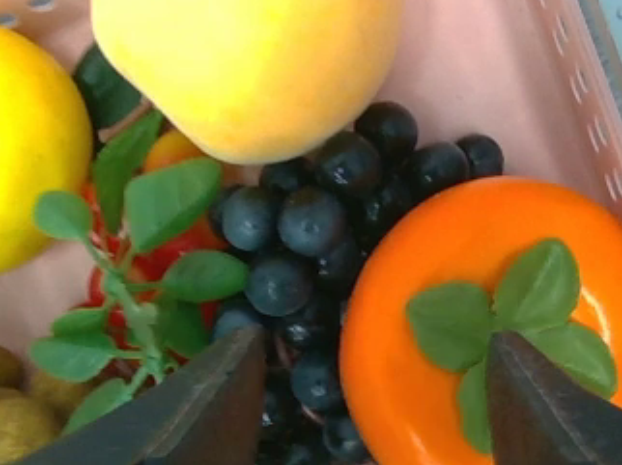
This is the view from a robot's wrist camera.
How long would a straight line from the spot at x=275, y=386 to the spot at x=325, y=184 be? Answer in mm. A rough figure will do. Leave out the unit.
61

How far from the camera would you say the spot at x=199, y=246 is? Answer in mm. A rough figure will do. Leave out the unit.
224

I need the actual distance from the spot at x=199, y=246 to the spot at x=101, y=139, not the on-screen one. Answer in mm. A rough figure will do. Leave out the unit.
54

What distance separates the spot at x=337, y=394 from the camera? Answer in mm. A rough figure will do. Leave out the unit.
214

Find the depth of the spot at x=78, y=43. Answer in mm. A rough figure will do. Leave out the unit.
266

